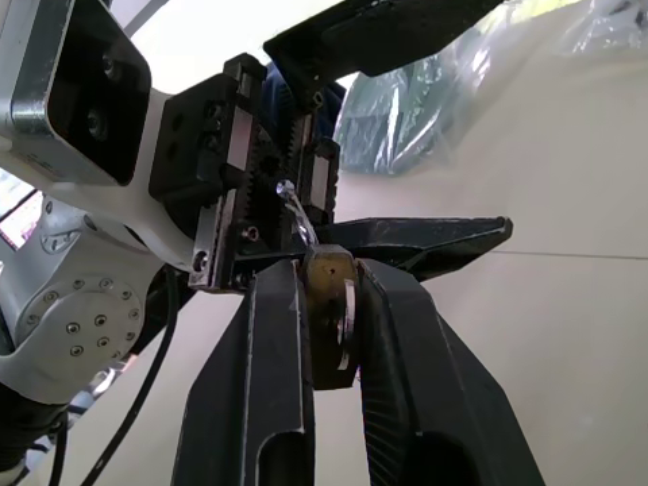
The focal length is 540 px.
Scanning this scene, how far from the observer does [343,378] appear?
89 millimetres

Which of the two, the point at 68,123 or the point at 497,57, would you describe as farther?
the point at 497,57

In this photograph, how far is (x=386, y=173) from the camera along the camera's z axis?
21.27 inches

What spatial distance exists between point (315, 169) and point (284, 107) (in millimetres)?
23

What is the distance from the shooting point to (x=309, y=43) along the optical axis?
0.160m

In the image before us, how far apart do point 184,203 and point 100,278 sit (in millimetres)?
71

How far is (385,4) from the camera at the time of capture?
143 millimetres

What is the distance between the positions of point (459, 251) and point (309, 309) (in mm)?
52

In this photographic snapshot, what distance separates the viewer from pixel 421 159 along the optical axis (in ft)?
1.686

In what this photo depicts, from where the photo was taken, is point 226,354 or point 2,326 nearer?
point 226,354

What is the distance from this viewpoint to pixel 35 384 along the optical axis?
20.0 centimetres

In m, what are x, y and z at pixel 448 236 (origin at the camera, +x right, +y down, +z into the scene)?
(0.029, -0.001, 0.128)

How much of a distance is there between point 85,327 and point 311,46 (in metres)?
0.135

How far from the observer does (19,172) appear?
127mm

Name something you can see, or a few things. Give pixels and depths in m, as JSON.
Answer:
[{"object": "padlock", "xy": [331, 309], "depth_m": 0.090}]

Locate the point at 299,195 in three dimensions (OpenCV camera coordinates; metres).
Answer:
(-0.008, -0.015, 0.172)

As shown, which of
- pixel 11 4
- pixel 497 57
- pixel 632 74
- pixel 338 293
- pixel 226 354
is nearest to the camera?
pixel 226 354

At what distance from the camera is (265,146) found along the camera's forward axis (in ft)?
0.532
